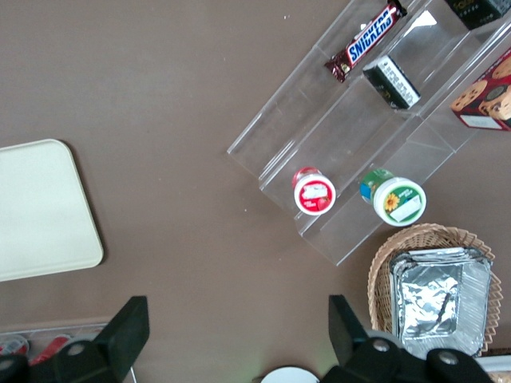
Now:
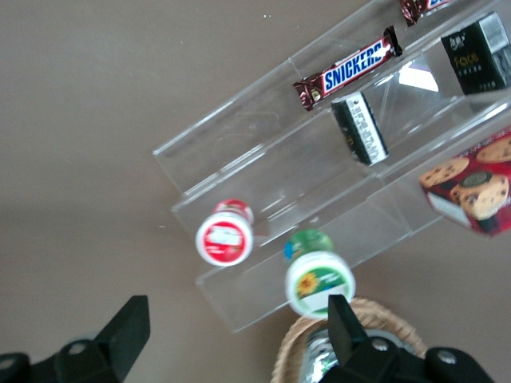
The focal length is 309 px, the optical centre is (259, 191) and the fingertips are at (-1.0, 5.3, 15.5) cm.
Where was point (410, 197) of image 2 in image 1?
[446, 123]
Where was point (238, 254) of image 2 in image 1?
[328, 202]
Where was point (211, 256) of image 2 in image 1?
[308, 210]
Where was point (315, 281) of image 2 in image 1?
[396, 198]
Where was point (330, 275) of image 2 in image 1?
[406, 191]
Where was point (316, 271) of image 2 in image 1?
[395, 191]
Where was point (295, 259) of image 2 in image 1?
[375, 190]
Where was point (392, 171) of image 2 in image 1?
[427, 108]
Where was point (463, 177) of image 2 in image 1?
[485, 94]
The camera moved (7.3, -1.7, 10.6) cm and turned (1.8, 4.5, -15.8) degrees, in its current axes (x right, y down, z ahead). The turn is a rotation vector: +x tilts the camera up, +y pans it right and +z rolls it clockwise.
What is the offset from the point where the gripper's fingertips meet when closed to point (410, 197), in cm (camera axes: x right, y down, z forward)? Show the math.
Match in image 1: (446, 123)
Lens distortion: small, but there's too little parallax to triangulate reliably
Depth ≈ 32.3 cm
Right of the camera ≈ 16.0 cm
Down from the camera ≈ 0.6 cm
Offset = (right, down, depth) - fingertips = (16.0, 0.6, 32.3) - (-1.0, 5.3, 15.5) = (17.0, -4.7, 16.8) cm
Between the fingers? no
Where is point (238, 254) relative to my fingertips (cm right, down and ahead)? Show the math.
Match in image 1: (328, 202)
Lens distortion: small
Without the rotation = (328, 202) rotated by (-1.8, -4.5, 15.8) degrees = (297, 226)
Disparity in x = 297 - 238 = 59 px
Pixels from centre = 297 - 259 = 38 px
Depth = (focal length * move right - pixels from centre * move ahead) / disparity = (309 * 7.3 - 38 * 10.6) / 59 = (2255.7 - 402.8) / 59 = 1852.9 / 59 = 31.4 cm
Right of the camera = (x - centre x) * depth / focal length = (238 - 259) * 31.4 / 309 = -2.1 cm
Down from the camera = (y - centre y) * depth / focal length = (254 - 191) * 31.4 / 309 = 6.4 cm
Offset = (right, down, depth) - fingertips = (-2.1, 6.4, 31.4) - (-1.0, 5.3, 15.5) = (-1.1, 1.1, 15.9) cm
Between the fingers? no
